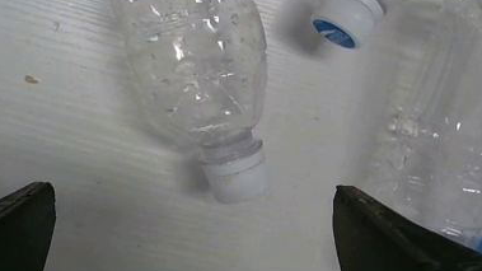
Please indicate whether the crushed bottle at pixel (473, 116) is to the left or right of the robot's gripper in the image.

Right.

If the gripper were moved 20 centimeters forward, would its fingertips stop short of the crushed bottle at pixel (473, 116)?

No.

